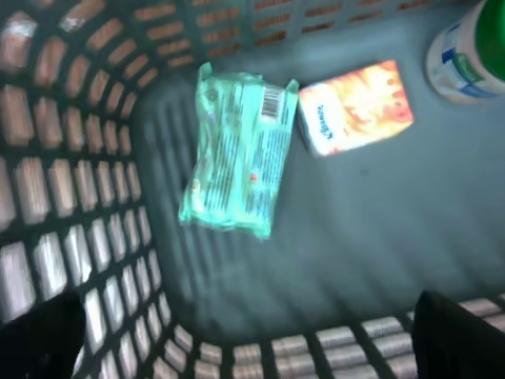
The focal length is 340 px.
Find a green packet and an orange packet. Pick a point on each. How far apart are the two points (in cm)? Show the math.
Green packet: pixel (239, 147), depth: about 26.1 cm
Orange packet: pixel (356, 105), depth: about 25.6 cm
Offset across the image: about 9.3 cm
Depth offset = 26.1 - 25.6 = 0.5 cm
Distance = sqrt(offset across the image^2 + depth offset^2) = sqrt(9.3^2 + 0.5^2) = 9.3 cm
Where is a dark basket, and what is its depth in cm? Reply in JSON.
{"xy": [19, 190], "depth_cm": 15.0}
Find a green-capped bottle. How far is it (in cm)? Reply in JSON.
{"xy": [498, 42], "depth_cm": 20.1}
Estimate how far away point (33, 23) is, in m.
0.153
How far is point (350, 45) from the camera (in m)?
0.279
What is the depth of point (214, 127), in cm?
26.6
